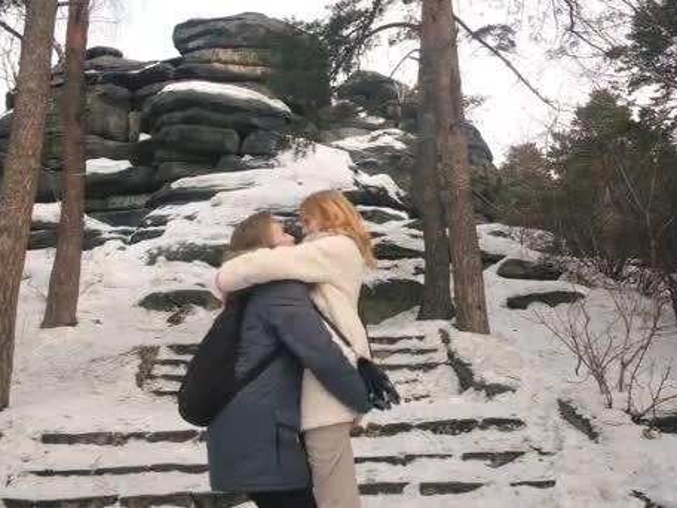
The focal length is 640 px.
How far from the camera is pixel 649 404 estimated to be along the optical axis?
497 centimetres

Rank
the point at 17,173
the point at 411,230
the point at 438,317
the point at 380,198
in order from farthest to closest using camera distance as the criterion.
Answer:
the point at 380,198
the point at 411,230
the point at 438,317
the point at 17,173

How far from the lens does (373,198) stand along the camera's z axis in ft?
50.7

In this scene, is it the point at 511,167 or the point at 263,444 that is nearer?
the point at 263,444

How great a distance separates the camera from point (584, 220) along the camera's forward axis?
11.7 m

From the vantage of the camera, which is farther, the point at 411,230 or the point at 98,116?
the point at 98,116

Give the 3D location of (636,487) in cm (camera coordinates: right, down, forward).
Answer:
(179, 141, 387)

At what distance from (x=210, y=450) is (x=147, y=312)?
801cm

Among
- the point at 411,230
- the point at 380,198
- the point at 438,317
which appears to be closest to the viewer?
the point at 438,317

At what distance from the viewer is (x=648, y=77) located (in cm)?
1469

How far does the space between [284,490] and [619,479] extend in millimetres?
2922

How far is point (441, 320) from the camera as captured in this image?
9287 mm

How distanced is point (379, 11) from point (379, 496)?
320 inches

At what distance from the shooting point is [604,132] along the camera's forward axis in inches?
548

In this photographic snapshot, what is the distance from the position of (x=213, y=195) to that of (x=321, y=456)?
45.0ft

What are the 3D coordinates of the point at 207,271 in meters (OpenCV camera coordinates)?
(-2.27, 0.29, 11.01)

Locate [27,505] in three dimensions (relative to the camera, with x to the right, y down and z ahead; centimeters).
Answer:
(-205, 166, 418)

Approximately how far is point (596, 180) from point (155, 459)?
10.8 m

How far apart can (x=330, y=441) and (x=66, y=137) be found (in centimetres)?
876

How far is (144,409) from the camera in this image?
5.83 m

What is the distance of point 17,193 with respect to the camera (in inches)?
235

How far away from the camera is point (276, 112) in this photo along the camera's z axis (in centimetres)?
1863

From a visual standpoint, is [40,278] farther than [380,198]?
No
